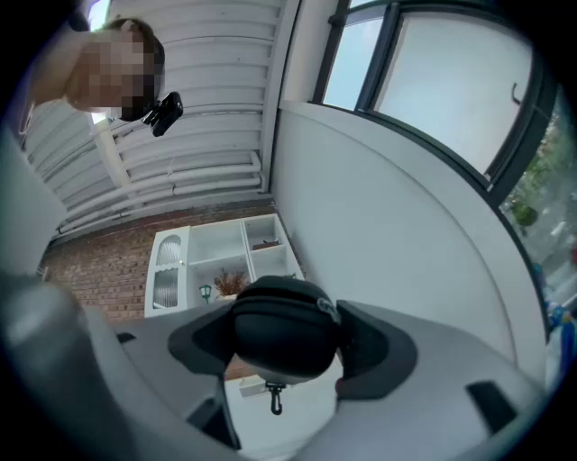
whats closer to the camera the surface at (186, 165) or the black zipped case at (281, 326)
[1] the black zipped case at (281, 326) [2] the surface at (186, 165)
[1] the black zipped case at (281, 326)
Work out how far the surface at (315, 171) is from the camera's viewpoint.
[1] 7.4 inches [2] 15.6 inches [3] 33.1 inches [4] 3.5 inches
[3] 33.1 inches
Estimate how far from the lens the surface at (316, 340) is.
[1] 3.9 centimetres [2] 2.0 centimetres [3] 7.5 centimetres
[3] 7.5 centimetres
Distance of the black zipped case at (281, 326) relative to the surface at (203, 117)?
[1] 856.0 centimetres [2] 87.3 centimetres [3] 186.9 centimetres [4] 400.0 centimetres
[3] 186.9 centimetres
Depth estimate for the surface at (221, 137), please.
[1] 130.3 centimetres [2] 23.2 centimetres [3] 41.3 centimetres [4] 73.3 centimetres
[1] 130.3 centimetres
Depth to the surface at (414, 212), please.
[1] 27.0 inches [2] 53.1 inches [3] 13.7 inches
[3] 13.7 inches
